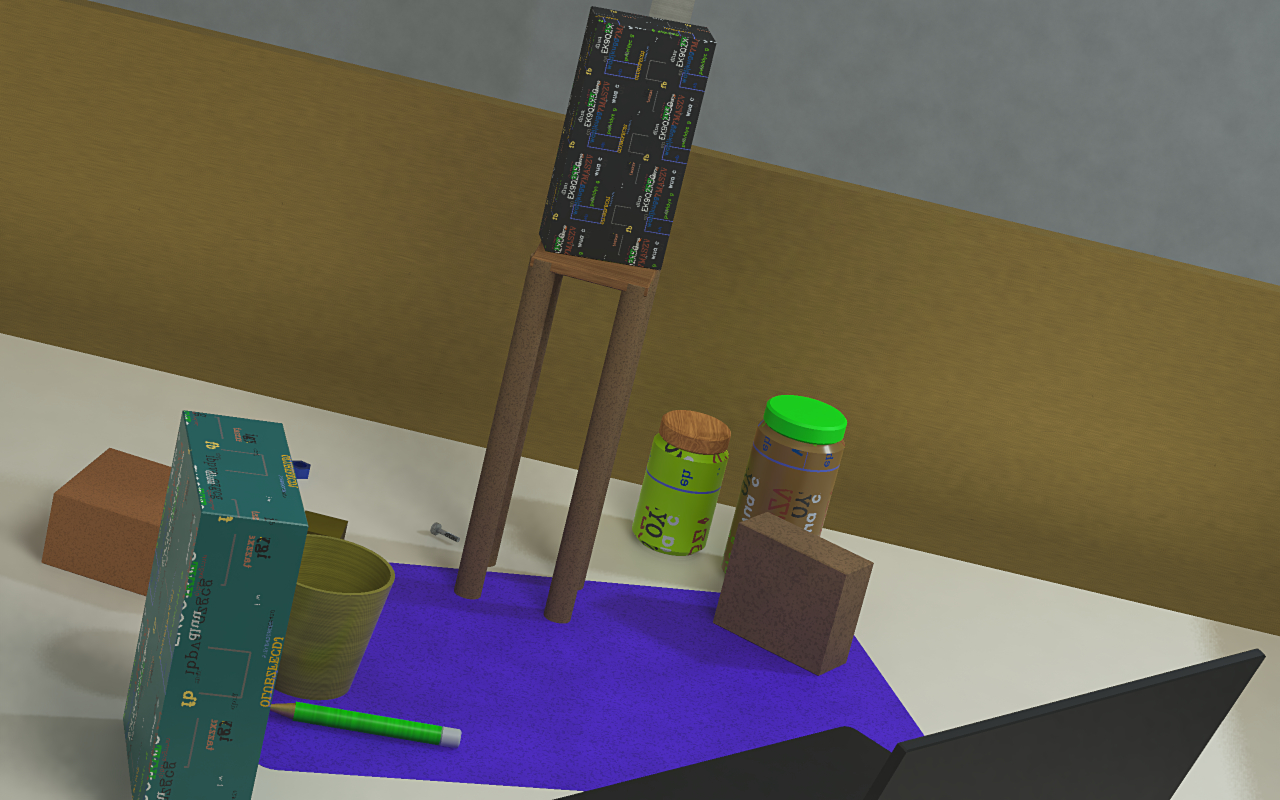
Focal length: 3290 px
Operator: How far does the camera sit from the box seen at (215, 611) in feet? Format: JSON
Robot: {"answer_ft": 6.4}
Operator: Estimate the distance from the camera to point (842, 790). (Unit: feet) Format: JSON
Robot: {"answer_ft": 7.4}
Operator: I'd like the distance from the camera to point (614, 182). (Unit: feet) Format: JSON
Robot: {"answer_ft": 7.7}
Operator: distance between the jar seen at (791, 465) and point (842, 790) in feet? Format: JSON
Robot: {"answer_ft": 1.1}
Operator: How far back from the lens is point (231, 742) in feet? Format: JSON
Robot: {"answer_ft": 6.5}
Operator: Find the distance between point (768, 705) and the box seen at (215, 611). (Unit: feet) Format: JSON
Robot: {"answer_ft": 1.8}
Operator: What distance separates the nut seen at (301, 469) from point (980, 486) in feet? Format: JSON
Robot: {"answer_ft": 2.0}
Operator: which of point (980, 486) and point (393, 708) does the camera see from farther away
Format: JSON
Robot: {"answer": "point (980, 486)"}
